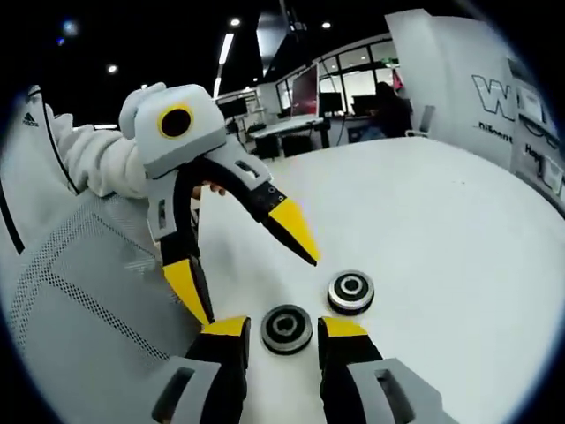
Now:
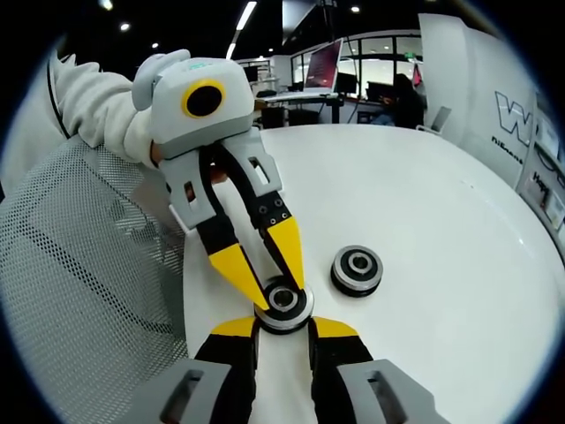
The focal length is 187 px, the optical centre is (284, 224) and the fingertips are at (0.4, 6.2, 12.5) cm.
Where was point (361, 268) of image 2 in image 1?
[353, 289]
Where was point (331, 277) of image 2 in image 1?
[327, 301]
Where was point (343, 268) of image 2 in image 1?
[337, 292]
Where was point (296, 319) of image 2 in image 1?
[299, 340]
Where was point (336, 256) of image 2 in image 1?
[330, 282]
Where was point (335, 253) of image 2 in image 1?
[328, 279]
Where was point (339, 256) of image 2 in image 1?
[332, 282]
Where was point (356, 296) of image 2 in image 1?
[351, 314]
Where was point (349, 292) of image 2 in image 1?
[344, 312]
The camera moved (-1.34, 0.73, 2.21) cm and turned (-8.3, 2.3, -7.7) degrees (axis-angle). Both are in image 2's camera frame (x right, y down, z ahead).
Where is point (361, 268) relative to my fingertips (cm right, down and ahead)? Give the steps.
Same point in image 1: (353, 289)
Lens distortion: small
Corrected for the turn = (353, 289) rotated by (8.3, -2.3, 7.7) degrees = (335, 267)
Parallax in x = 335 − 361 = -26 px
Pixels from centre = 335 − 284 = 51 px
Depth = (focal length × move right − pixels from centre × move ahead) / parallax = (187 × (-1.34) − 51 × 2.21) / (-26) = (-250.58 − 112.71) / (-26) = -363.29 / (-26) = 14.0 cm
Right of the camera ≈ 6.2 cm
Down from the camera ≈ 3.5 cm
From the fingertips = (right, down, depth) − fingertips = (6.2, 3.5, 14.0) − (0.4, 6.2, 12.5) = (5.8, -2.7, 1.5) cm
Would the fingertips close on that exact spot? no
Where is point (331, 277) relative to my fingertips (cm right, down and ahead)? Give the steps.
Same point in image 1: (327, 301)
Lens distortion: small
Corrected for the turn = (327, 301) rotated by (8.3, -2.3, 7.7) degrees = (309, 275)
Parallax in x = 309 − 331 = -22 px
Pixels from centre = 309 − 284 = 25 px
Depth = (focal length × move right − pixels from centre × move ahead) / parallax = (187 × (-1.34) − 25 × 2.21) / (-22) = (-250.58 − 55.25) / (-22) = -305.83 / (-22) = 13.9 cm
Right of the camera ≈ 3.7 cm
Down from the camera ≈ 4.1 cm
From the fingertips = (right, down, depth) − fingertips = (3.7, 4.1, 13.9) − (0.4, 6.2, 12.5) = (3.3, -2.1, 1.4) cm
Would the fingertips close on that exact spot? no
